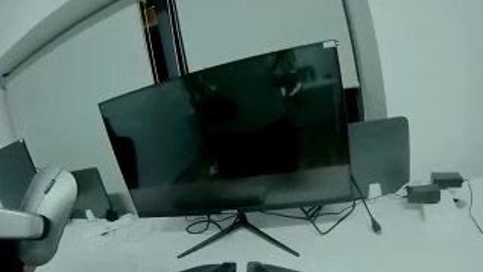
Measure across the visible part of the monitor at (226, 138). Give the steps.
True size ≈ 35.1 cm
Edges: (217, 66), (235, 211)
Size in the image = √((235 - 217)² + (211 - 66)²) = 146 px
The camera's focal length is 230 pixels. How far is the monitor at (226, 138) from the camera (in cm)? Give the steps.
Depth = focal length × true size / size in the image = 230 × 35.1 / 146 = 55.3 cm
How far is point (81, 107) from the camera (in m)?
1.041
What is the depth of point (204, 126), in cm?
52.3
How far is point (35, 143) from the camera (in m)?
1.186
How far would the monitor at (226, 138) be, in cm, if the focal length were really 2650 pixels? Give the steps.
Depth = focal length × true size / size in the image = 2650 × 35.1 / 146 = 637.1 cm
